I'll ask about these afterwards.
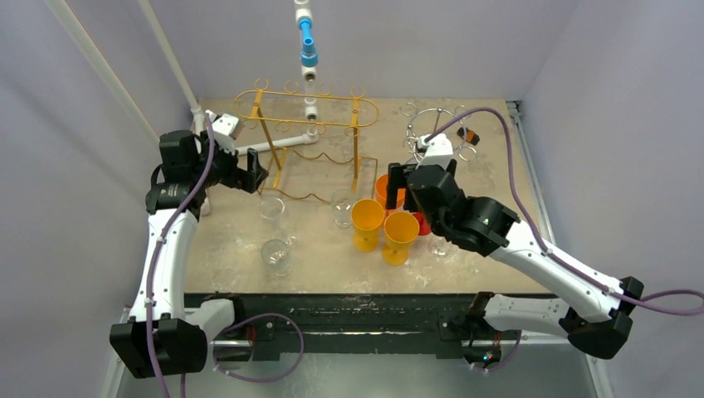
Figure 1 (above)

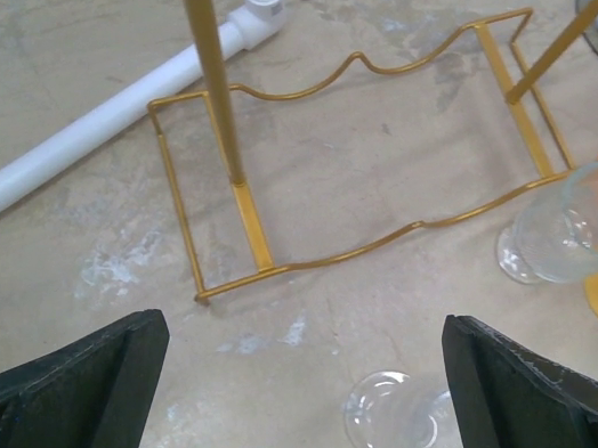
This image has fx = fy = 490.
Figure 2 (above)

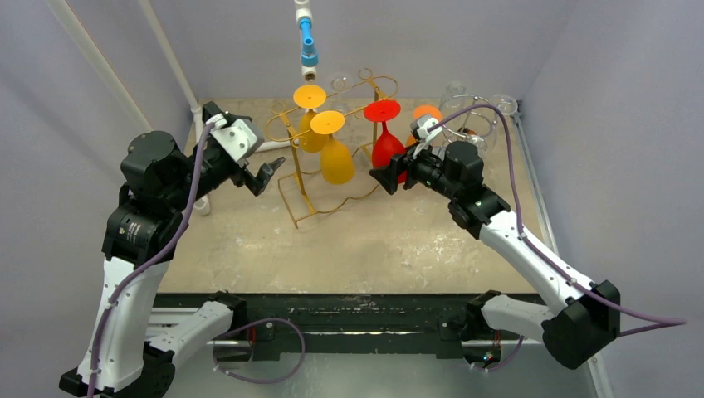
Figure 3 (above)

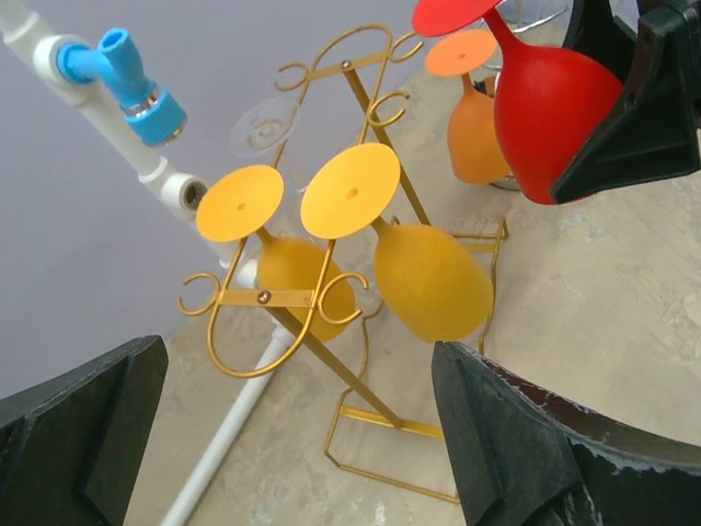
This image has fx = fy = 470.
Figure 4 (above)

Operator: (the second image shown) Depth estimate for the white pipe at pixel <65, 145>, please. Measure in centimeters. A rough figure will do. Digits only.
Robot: 39
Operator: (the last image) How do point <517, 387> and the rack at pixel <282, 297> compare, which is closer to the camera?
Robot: point <517, 387>
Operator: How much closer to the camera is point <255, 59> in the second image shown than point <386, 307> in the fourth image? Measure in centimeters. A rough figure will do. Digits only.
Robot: 21
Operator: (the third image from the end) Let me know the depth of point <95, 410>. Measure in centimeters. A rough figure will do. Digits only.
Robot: 10
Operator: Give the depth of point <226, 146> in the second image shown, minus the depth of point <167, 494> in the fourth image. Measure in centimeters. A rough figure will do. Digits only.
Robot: -32
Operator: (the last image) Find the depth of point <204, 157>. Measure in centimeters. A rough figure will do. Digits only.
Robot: 69
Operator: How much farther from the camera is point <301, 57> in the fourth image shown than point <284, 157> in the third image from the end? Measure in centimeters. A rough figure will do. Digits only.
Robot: 32
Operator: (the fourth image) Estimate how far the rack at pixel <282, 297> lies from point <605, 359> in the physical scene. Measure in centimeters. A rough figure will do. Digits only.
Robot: 40
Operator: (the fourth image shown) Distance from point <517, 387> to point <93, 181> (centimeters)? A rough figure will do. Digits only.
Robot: 64
